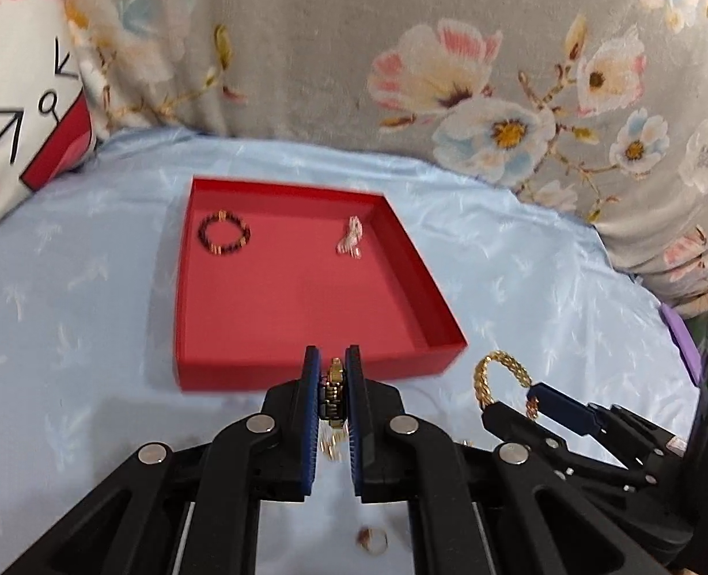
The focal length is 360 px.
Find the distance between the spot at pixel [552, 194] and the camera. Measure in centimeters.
approx. 64.1cm
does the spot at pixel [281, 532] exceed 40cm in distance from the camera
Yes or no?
no
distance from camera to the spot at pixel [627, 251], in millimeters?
approx. 669mm
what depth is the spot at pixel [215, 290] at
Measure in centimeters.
approx. 31.8cm
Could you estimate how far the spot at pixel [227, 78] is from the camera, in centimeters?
approx. 42.2cm
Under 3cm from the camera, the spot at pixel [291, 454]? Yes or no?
no
